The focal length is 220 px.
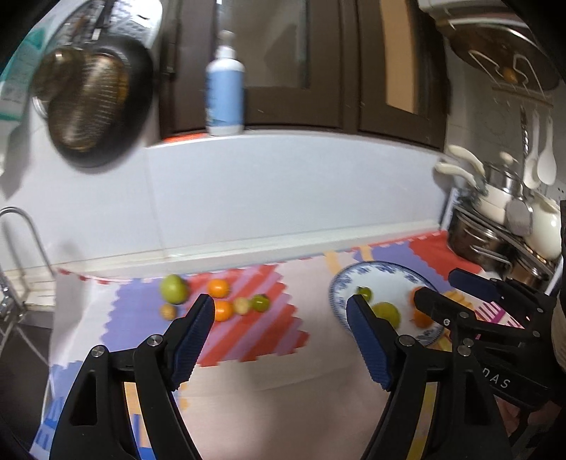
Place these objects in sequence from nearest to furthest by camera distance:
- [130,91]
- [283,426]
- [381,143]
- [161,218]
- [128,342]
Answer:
[283,426], [130,91], [128,342], [161,218], [381,143]

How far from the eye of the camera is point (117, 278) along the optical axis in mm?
336

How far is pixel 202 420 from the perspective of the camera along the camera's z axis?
16.5 centimetres

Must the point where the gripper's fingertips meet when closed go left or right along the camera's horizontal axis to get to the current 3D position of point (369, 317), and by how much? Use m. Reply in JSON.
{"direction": "right", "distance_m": 0.040}

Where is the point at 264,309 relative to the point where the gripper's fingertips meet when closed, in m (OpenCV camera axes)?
(-0.024, 0.068, 0.181)

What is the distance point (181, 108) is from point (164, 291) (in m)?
0.31

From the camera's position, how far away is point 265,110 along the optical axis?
34.8 cm

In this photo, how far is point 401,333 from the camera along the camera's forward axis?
0.26 meters

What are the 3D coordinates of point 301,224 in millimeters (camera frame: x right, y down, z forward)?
(41, -30, 407)

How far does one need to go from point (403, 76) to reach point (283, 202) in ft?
1.49

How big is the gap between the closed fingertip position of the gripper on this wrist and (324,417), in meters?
0.17

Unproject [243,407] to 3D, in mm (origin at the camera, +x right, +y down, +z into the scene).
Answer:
(-40, 185, 186)

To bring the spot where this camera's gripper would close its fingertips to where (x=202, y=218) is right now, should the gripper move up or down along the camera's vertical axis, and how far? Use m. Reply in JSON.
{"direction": "up", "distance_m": 0.072}

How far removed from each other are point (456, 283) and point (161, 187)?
408 mm

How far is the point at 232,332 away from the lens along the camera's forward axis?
28.2 centimetres

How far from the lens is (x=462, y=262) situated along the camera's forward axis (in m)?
0.41

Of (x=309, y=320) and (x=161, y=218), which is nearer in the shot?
(x=309, y=320)

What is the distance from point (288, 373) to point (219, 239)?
0.25m

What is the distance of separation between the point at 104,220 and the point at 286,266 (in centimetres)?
35.5

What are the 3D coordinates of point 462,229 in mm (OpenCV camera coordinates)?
(475, -29, 420)

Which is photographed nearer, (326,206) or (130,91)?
(130,91)

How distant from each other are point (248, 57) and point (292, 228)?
0.35 m

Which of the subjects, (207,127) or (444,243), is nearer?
(207,127)

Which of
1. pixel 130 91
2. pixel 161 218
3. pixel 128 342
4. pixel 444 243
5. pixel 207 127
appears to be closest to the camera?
pixel 130 91

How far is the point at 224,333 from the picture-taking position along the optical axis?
0.917 feet

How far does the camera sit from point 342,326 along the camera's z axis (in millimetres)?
292

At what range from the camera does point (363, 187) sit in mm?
402
